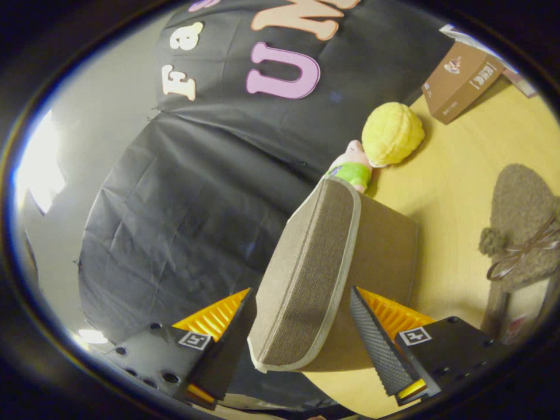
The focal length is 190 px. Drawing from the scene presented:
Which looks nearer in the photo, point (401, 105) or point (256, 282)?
point (401, 105)

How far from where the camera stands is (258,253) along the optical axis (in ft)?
2.75

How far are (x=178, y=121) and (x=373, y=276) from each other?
1.35 m

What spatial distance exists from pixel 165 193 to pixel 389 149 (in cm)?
103.3

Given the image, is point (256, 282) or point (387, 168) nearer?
point (387, 168)

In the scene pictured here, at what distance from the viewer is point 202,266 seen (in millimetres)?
820

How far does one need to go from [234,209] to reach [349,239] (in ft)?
2.54

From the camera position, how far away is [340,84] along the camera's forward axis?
51.9cm

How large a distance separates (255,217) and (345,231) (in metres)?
0.72

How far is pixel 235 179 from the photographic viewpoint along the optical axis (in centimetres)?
94.2

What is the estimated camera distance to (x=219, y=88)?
0.73 metres

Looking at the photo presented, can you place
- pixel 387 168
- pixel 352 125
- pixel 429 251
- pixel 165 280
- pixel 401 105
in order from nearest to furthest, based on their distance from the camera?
pixel 429 251 → pixel 401 105 → pixel 387 168 → pixel 352 125 → pixel 165 280

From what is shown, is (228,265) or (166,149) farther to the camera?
(166,149)

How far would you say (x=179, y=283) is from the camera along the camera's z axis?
2.589 ft

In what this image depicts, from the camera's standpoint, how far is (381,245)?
21.0cm

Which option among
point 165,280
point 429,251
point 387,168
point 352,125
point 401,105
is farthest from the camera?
point 165,280

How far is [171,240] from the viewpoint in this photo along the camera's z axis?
849 millimetres

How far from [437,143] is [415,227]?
0.20 meters

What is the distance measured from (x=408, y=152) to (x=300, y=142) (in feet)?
2.04

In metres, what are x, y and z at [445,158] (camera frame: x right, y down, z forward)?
(0.277, -0.108, 0.223)

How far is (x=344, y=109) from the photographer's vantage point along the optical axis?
614 millimetres

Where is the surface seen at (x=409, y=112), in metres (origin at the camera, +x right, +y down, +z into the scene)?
(0.258, -0.240, 0.280)

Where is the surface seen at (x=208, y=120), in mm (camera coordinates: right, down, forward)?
(-422, -579, 925)
